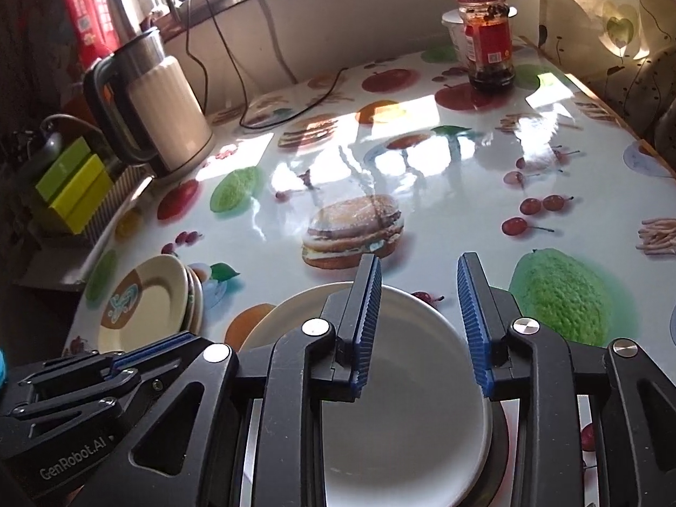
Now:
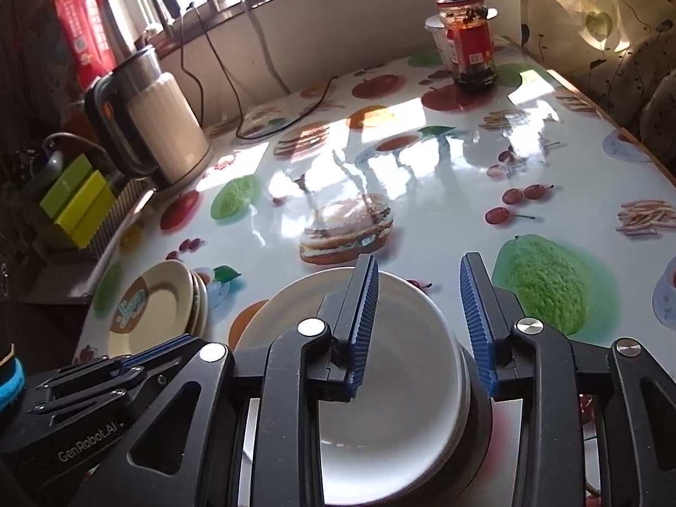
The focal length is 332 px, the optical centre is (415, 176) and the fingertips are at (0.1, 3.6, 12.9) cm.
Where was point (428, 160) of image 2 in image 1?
[440, 162]
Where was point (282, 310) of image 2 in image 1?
[287, 317]
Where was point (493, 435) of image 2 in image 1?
[509, 460]
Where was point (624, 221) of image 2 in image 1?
[645, 238]
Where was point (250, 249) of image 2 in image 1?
[250, 246]
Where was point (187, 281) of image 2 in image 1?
[182, 278]
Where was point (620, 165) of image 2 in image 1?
[641, 179]
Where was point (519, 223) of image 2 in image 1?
[537, 236]
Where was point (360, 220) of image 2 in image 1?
[368, 223]
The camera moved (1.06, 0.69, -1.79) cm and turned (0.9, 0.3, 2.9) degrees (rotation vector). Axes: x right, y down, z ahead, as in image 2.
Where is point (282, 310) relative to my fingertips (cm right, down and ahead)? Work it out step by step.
In image 1: (287, 317)
Lens distortion: too large to triangulate
Estimated depth ≈ 15.0 cm
Right of the camera ≈ -6.8 cm
Down from the camera ≈ 6.8 cm
Offset = (right, down, depth) - fingertips = (-6.8, 6.8, 15.0) - (0.1, 3.6, 12.9) = (-6.9, 3.2, 2.1) cm
Is that point where the fingertips would close? no
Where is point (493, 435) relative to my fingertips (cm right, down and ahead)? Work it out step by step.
In image 1: (509, 460)
Lens distortion: too large to triangulate
Estimated depth ≈ 14.4 cm
Right of the camera ≈ 4.5 cm
Down from the camera ≈ 14.8 cm
Offset = (right, down, depth) - fingertips = (4.5, 14.8, 14.4) - (0.1, 3.6, 12.9) = (4.4, 11.2, 1.5) cm
Is that point where the fingertips would close? no
